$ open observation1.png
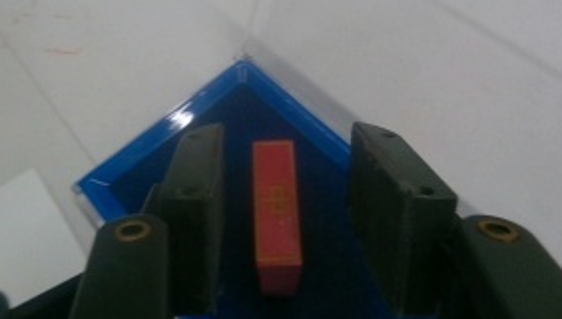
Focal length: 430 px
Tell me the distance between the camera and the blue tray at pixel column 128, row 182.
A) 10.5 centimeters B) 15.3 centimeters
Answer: B
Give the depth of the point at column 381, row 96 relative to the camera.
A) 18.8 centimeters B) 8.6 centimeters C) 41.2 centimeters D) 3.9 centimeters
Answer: A
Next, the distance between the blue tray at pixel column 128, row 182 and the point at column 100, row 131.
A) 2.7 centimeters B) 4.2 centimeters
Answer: B
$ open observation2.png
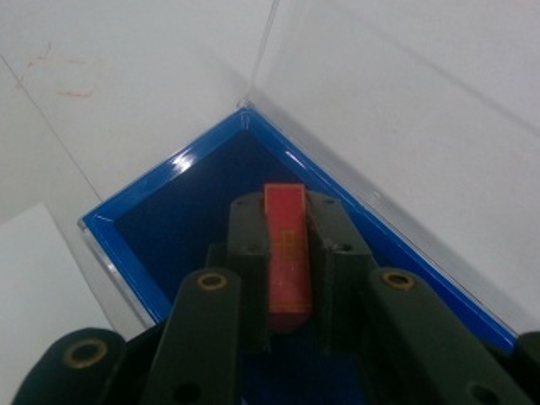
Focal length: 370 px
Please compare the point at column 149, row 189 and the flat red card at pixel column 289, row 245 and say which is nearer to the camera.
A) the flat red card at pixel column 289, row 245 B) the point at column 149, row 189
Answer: A
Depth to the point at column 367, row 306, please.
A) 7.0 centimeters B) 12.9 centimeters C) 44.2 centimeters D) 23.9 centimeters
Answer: A
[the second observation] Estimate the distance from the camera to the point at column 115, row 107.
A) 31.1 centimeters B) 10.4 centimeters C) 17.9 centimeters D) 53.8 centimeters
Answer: C
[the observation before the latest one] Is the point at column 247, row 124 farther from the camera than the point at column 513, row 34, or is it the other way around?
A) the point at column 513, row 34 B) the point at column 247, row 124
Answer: A
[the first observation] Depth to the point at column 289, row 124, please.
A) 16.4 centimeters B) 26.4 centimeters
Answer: A
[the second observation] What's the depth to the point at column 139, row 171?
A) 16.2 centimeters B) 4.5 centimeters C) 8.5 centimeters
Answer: A
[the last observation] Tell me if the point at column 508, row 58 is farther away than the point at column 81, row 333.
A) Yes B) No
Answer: A
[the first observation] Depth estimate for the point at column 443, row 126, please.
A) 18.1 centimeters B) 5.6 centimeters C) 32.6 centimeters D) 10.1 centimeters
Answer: A
